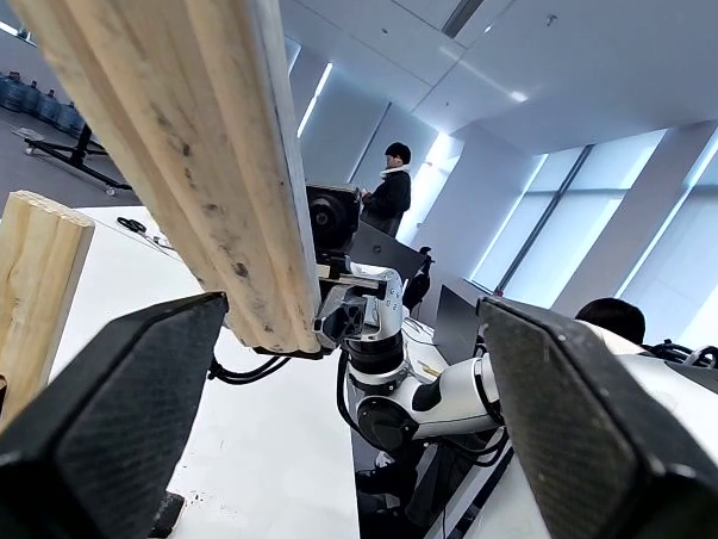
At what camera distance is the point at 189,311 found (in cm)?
8.1

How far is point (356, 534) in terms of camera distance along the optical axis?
15.42 inches

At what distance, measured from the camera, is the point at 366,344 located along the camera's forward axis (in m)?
0.366

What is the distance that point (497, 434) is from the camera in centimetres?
38.3

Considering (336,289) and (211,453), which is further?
(211,453)

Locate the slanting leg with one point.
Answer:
(193,137)

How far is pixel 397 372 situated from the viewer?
0.393 meters

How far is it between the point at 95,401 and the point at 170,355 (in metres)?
0.020

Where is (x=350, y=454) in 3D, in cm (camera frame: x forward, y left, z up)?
(52.3, 1.2, -27.5)

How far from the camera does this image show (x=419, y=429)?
0.389 metres

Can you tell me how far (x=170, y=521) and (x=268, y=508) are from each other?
10.0 cm

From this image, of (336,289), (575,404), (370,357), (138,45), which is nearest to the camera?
(575,404)

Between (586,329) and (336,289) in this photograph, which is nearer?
(586,329)

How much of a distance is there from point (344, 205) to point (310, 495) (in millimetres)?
346

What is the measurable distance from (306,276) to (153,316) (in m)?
0.094

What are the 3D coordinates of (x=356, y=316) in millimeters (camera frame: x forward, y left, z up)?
(236, 2, -31)

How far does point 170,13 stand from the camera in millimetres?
85

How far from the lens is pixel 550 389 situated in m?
0.062
